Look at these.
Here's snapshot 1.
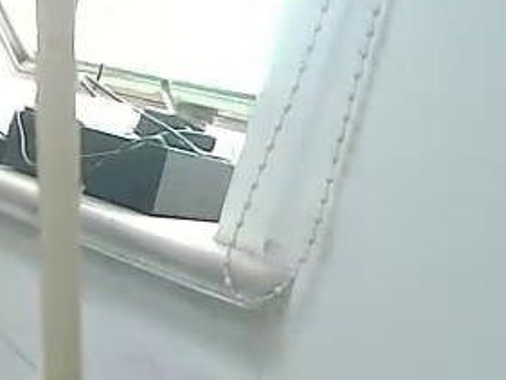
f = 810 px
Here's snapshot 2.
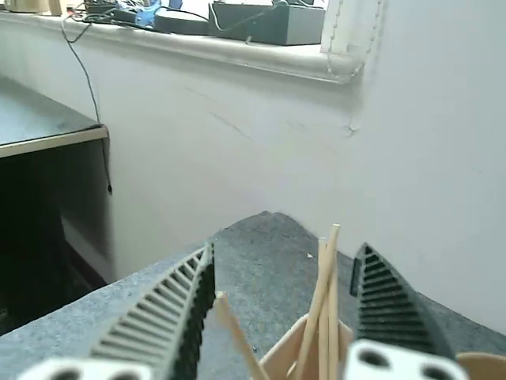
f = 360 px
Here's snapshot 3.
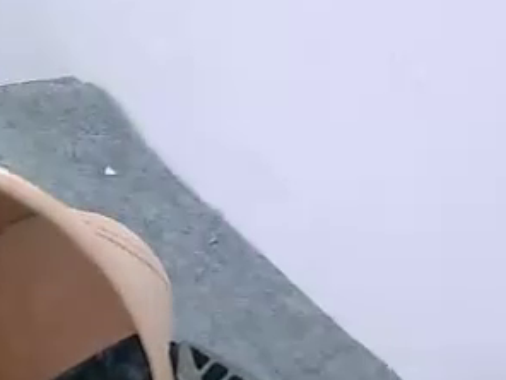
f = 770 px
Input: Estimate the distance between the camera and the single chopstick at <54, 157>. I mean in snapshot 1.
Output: 0.113 m
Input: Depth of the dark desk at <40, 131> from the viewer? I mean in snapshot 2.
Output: 0.956 m
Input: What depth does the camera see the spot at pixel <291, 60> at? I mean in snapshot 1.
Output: 0.532 m
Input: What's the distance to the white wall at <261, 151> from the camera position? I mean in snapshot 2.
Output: 0.595 m
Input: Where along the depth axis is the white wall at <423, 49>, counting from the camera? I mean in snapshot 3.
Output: 0.423 m
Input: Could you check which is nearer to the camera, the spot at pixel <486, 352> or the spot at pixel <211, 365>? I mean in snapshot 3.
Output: the spot at pixel <211, 365>
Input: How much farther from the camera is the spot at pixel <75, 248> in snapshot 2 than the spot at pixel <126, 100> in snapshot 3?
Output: 0.818 m
